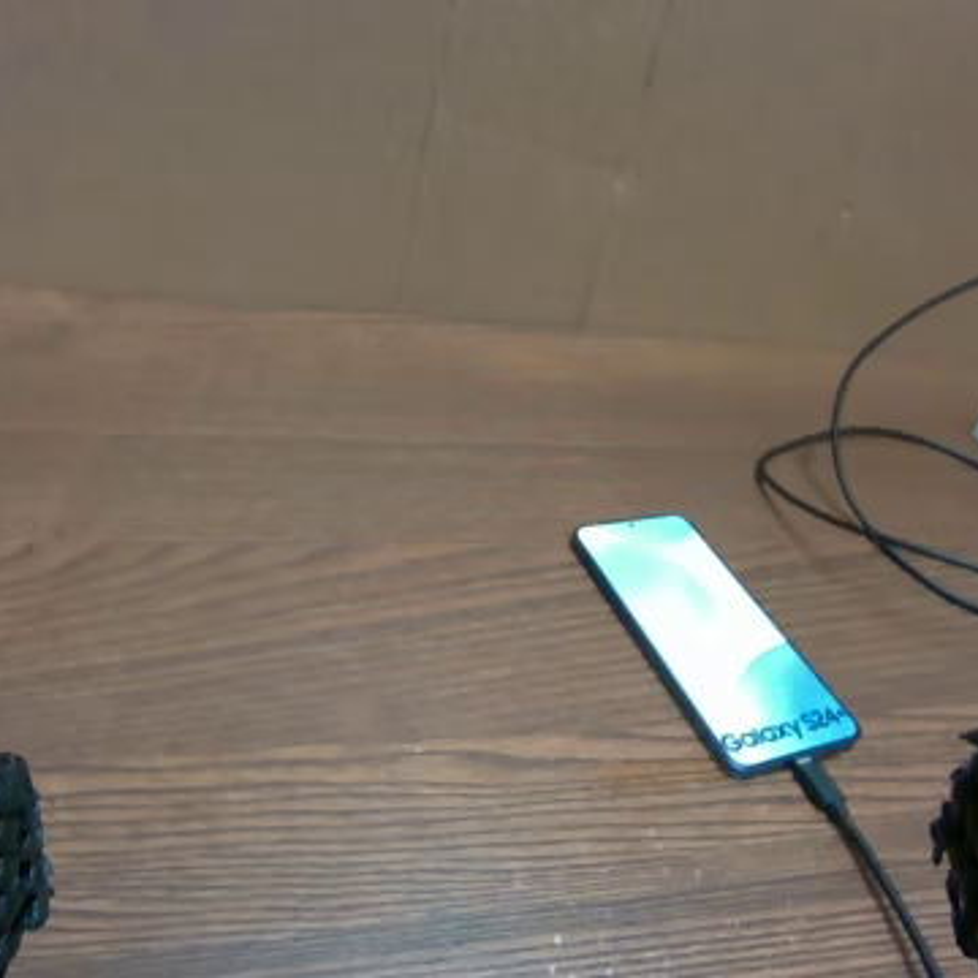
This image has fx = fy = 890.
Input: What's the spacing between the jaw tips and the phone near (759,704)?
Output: 33.9cm
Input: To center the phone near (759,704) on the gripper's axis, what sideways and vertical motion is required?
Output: 13.2cm right, then 19.1cm down
